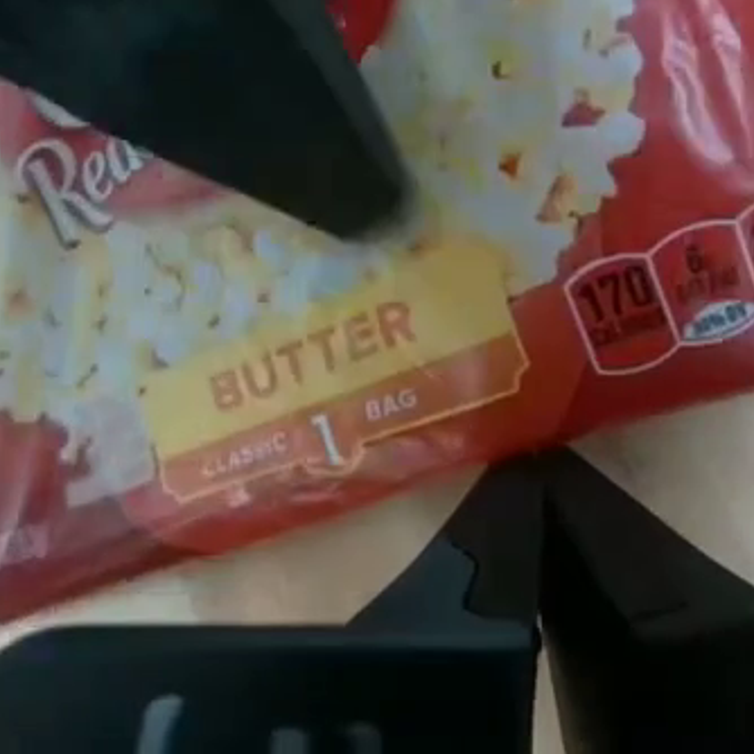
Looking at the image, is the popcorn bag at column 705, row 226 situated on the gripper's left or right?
right
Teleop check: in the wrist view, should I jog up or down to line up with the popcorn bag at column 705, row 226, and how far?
up 3.9cm
